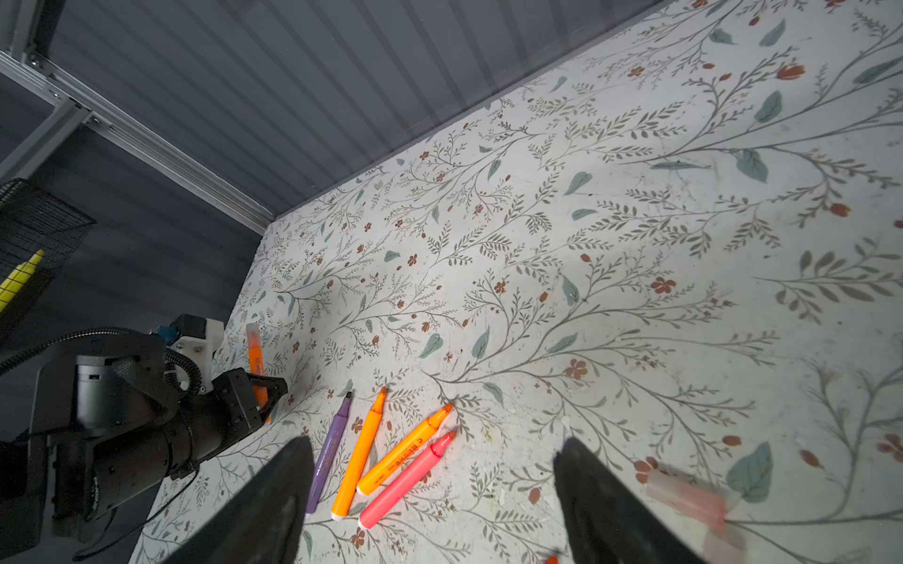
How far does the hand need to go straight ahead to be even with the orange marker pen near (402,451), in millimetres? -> About 135 mm.
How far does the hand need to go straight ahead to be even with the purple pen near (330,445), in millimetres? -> About 176 mm.
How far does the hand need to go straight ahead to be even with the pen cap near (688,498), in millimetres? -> About 45 mm.
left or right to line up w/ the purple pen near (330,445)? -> Left.
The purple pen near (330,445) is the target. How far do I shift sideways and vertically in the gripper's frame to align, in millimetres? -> Left 113 mm, down 231 mm.
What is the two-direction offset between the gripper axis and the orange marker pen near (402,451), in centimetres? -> Left 2.8 cm, down 18.6 cm.
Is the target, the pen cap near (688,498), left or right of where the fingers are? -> Right.
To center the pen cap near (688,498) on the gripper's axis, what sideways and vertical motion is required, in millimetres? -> Right 148 mm, down 102 mm.
